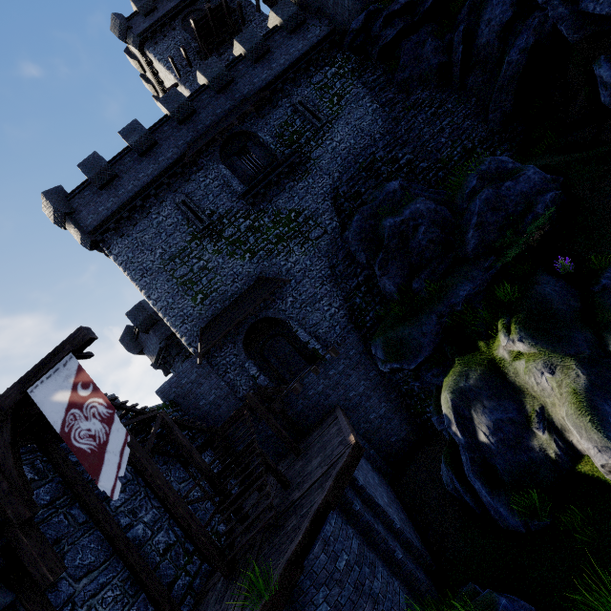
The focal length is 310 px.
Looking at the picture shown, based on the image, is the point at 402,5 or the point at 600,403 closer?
the point at 600,403

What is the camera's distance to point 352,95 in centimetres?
1870

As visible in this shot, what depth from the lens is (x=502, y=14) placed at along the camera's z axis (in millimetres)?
15125

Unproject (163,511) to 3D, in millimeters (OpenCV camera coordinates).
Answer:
(-4575, 6640, 9859)

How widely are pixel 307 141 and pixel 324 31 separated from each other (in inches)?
289

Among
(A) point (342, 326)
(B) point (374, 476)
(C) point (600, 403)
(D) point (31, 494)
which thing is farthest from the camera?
(A) point (342, 326)

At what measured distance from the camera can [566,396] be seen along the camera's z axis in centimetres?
722

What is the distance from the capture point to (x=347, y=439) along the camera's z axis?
9453 millimetres

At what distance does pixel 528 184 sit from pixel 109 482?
51.8 feet

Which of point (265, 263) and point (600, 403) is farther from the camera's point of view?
point (265, 263)

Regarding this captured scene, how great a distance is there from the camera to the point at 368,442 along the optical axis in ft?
50.6

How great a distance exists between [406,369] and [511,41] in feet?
56.7

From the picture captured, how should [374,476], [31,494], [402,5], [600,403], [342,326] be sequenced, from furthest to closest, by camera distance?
[402,5] → [342,326] → [374,476] → [600,403] → [31,494]

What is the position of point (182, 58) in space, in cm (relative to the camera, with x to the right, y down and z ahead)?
(-1046, -2104, 2605)

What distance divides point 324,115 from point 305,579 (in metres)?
21.2

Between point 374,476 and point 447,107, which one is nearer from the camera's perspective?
point 374,476

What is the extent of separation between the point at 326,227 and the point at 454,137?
881 centimetres

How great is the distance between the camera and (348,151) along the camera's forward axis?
18125mm

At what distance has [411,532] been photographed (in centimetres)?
955

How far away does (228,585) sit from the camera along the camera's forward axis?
7.51 m

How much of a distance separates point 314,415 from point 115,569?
980cm

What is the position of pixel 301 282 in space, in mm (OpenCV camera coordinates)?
(-238, -1298, 16953)

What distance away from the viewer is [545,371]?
7.81 meters
